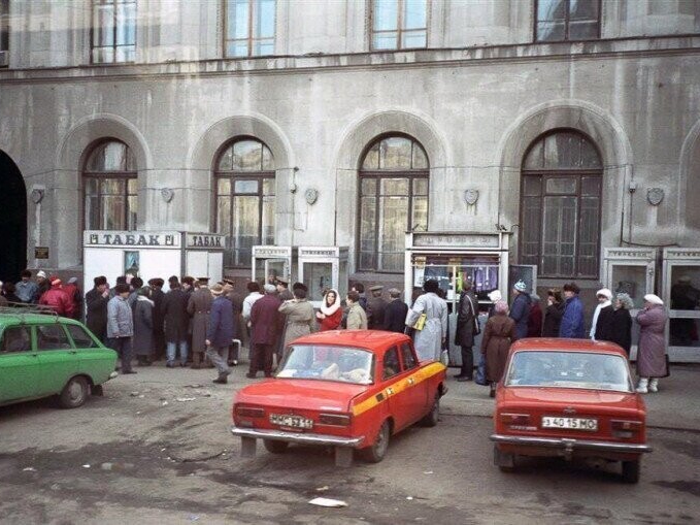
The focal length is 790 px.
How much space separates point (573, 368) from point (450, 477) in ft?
6.17

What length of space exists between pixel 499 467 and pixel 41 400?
750cm

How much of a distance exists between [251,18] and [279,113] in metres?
2.74

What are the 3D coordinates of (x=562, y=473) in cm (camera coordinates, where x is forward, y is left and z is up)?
(901, -240, -239)

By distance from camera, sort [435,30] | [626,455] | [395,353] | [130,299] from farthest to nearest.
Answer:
[435,30] > [130,299] > [395,353] > [626,455]

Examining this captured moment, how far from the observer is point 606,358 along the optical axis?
919cm

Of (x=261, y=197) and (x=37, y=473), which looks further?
(x=261, y=197)

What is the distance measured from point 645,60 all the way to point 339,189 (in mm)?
7525

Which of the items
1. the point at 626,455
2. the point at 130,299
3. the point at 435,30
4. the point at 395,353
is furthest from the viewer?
the point at 435,30

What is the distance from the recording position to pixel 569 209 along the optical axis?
1851cm

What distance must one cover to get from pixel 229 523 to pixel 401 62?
547 inches

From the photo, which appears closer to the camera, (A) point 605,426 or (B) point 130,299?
(A) point 605,426

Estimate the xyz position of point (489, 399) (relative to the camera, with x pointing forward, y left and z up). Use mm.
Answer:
(13189, -2307, -2273)

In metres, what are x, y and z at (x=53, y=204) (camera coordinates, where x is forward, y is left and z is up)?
(21.33, 8.02, 1.56)

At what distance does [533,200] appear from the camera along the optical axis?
1872 cm

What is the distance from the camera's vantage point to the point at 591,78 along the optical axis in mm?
17841

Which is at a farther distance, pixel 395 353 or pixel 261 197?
pixel 261 197

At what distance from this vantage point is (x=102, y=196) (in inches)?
854

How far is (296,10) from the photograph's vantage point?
64.8 ft

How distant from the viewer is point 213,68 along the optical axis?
20.2 m

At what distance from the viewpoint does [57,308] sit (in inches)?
634

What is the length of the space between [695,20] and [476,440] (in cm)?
1172

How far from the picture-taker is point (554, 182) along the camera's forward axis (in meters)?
18.6
